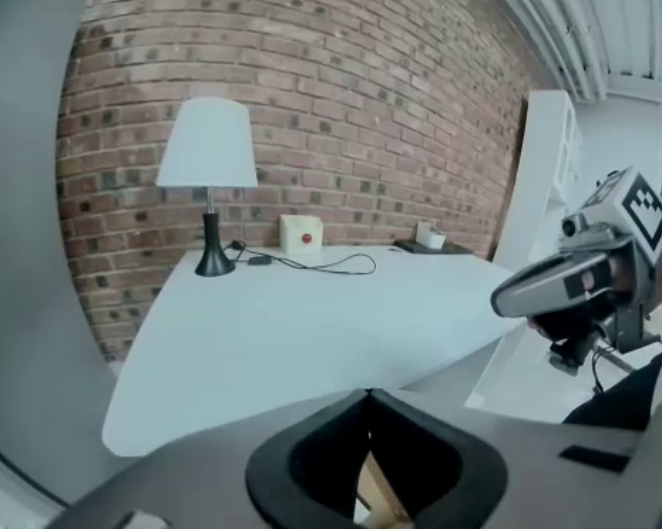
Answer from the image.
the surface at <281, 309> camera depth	37.7cm
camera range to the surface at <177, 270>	49.5cm
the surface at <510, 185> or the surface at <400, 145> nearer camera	the surface at <400, 145>
